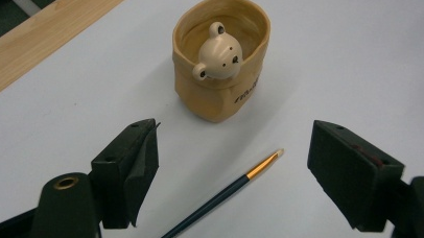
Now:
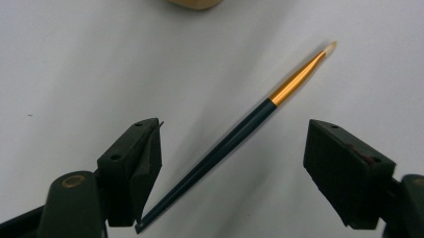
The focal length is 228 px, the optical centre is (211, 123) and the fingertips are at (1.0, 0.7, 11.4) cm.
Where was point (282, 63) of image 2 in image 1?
[254, 156]
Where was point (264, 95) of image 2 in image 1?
[242, 173]
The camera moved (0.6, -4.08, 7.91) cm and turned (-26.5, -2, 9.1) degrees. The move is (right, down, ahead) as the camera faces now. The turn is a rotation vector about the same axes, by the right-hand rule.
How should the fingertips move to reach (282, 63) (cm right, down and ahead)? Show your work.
Match in image 1: (254, 156)
Lens distortion: small
Corrected for the turn = (254, 156) rotated by (26.5, 2, -9.1) degrees = (261, 39)
Shift in y = 39 - 63 = -24 px
Pixels from centre = 39 - 123 = -84 px
Depth = (focal length * move down - pixels from centre * move ahead) / shift = (228 * (-4.08) - (-84) * 7.91) / (-24) = (-930.24 - (-664.44)) / (-24) = -265.8 / (-24) = 11.1 cm
Right of the camera = (x - centre x) * depth / focal length = (282 - 211) * 11.1 / 228 = 3.5 cm
Down from the camera = (y - centre y) * depth / focal length = (63 - 123) * 11.1 / 228 = -2.9 cm
Offset = (right, down, depth) - fingertips = (3.5, -2.9, 11.1) - (1.0, 0.7, 11.4) = (2.5, -3.6, -0.3) cm
Would closing now pinch that exact spot? no
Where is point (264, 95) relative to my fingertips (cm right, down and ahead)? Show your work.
Match in image 1: (242, 173)
Lens distortion: small
Corrected for the turn = (242, 173) rotated by (26.5, 2, -9.1) degrees = (250, 60)
Shift in y = 60 - 95 = -35 px
Pixels from centre = 60 - 123 = -63 px
Depth = (focal length * move down - pixels from centre * move ahead) / shift = (228 * (-4.08) - (-63) * 7.91) / (-35) = (-930.24 - (-498.33)) / (-35) = -431.91 / (-35) = 12.3 cm
Right of the camera = (x - centre x) * depth / focal length = (264 - 211) * 12.3 / 228 = 2.9 cm
Down from the camera = (y - centre y) * depth / focal length = (95 - 123) * 12.3 / 228 = -1.5 cm
Offset = (right, down, depth) - fingertips = (2.9, -1.5, 12.3) - (1.0, 0.7, 11.4) = (1.9, -2.2, 0.9) cm
Would closing now pinch that exact spot? no
